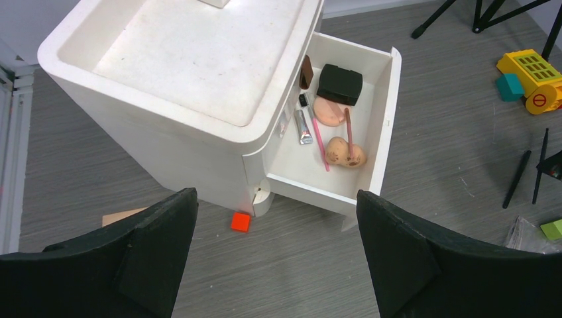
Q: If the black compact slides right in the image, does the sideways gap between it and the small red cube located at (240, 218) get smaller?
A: no
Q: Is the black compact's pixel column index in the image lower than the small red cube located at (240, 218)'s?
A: no
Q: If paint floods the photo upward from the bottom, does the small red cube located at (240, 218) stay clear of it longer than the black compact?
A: no
